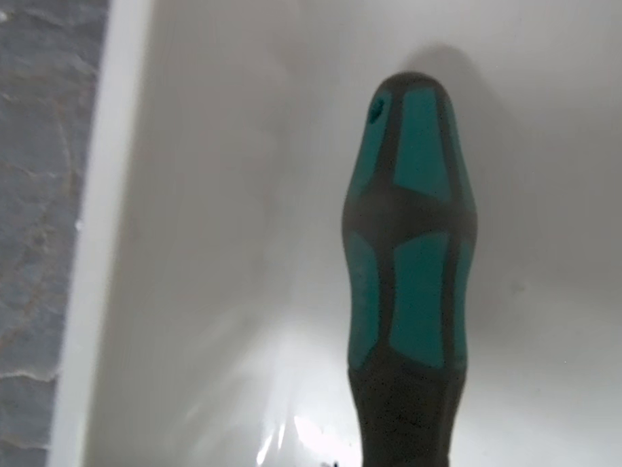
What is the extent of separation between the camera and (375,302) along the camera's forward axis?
8.4 cm

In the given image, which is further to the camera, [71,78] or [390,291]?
[71,78]

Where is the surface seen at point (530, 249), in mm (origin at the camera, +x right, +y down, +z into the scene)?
(61, 4, 116)

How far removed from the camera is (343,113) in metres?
0.120

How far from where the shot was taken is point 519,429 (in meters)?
0.124

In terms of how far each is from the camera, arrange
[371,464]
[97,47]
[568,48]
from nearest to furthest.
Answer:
1. [371,464]
2. [568,48]
3. [97,47]

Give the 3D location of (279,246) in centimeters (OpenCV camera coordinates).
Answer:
(-0.7, 0.3, 12.6)

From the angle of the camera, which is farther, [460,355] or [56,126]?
[56,126]

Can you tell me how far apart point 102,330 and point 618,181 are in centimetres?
11.9

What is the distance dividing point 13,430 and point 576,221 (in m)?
0.174

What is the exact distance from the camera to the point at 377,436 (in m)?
0.079

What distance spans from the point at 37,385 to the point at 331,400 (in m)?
0.087

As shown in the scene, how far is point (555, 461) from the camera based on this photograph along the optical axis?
0.406 feet

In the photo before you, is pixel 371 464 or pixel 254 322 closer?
pixel 371 464

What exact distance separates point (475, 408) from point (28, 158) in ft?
0.460

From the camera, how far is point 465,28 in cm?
11.2

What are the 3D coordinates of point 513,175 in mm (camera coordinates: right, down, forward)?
(55, -15, 114)

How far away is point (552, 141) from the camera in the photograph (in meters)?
0.111

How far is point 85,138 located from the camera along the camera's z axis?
143 millimetres

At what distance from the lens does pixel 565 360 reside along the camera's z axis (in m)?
0.119

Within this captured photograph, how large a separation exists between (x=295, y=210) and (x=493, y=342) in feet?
0.213

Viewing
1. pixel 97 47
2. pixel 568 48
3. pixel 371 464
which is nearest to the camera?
pixel 371 464

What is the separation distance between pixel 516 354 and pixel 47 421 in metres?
0.139
